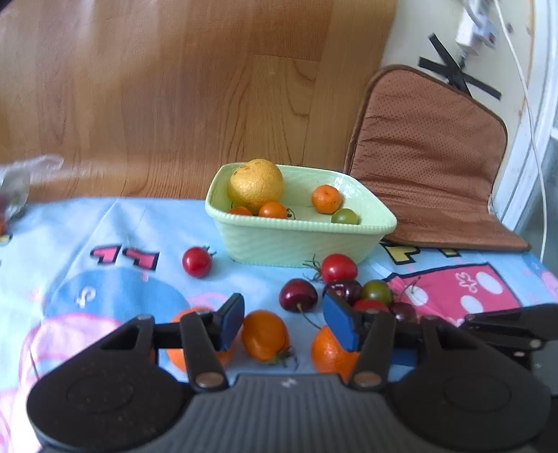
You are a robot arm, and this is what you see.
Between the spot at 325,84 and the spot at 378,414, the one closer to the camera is the spot at 378,414.
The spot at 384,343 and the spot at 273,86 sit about 13 inches from each other.
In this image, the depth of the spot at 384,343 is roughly 3 inches.
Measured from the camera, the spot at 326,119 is 14 inches away.
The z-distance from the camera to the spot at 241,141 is 15 inches.
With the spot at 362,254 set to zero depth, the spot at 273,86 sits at 3 inches.
